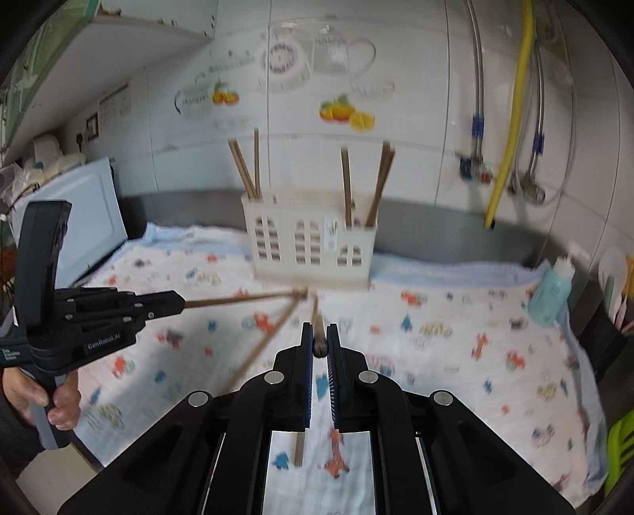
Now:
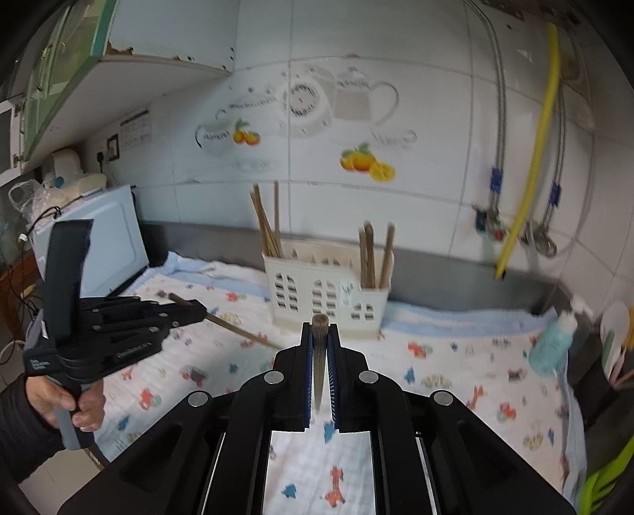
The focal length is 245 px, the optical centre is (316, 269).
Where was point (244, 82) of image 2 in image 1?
[224, 47]
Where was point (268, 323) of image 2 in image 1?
[250, 279]
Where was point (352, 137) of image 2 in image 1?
[331, 89]
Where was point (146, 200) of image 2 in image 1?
[124, 173]
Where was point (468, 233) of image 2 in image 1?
[454, 181]
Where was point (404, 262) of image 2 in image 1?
[389, 212]
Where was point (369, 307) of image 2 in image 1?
[356, 250]
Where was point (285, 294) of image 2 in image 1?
[265, 242]
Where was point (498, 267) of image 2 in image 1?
[486, 216]
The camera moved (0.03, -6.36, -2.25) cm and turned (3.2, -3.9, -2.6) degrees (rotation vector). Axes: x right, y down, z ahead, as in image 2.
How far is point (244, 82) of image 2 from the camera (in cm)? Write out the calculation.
Match in image 1: (224, 47)
Lens distortion: too large to triangulate
Depth ≈ 36.5 cm
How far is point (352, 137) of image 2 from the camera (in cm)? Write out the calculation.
Match in image 1: (331, 89)
Lens distortion: too large to triangulate
Depth ≈ 38.2 cm
